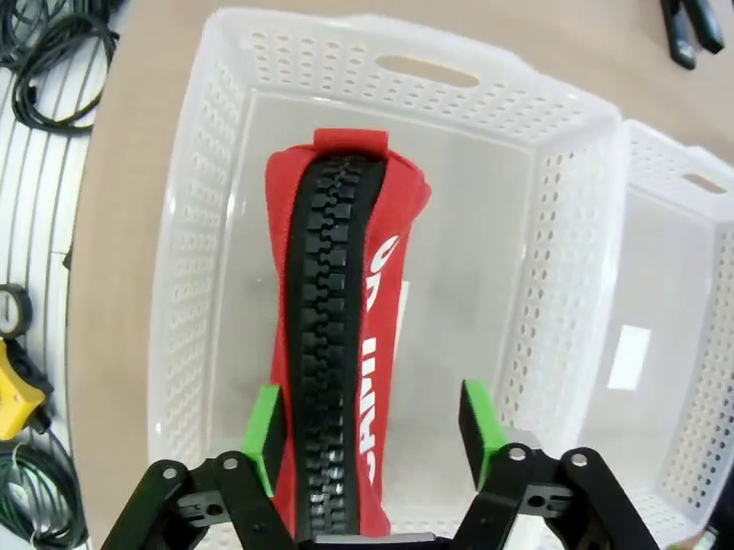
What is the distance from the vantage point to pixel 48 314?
345mm

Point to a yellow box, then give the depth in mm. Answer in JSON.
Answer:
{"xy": [17, 389], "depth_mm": 297}

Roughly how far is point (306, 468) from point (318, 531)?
32 mm

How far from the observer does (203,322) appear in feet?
0.735

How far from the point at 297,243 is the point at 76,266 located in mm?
183

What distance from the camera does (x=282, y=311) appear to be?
0.476ft

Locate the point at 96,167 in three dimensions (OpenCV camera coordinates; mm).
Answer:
(-171, -73, 218)

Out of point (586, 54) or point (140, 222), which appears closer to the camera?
point (140, 222)

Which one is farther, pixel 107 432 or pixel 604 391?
pixel 604 391

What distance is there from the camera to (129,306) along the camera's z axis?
0.755 ft

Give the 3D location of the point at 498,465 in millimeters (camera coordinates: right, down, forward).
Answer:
(34, 47, 97)

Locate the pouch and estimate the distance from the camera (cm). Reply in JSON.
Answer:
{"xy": [338, 343], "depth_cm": 14.1}

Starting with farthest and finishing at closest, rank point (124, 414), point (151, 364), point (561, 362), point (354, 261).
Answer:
point (124, 414) > point (561, 362) > point (151, 364) > point (354, 261)

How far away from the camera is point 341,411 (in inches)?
5.65

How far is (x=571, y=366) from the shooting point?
20.6cm

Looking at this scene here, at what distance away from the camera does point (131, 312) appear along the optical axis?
9.09 inches

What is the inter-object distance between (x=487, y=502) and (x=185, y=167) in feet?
0.547

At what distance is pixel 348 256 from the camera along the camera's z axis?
140mm

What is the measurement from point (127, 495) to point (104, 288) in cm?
15.2
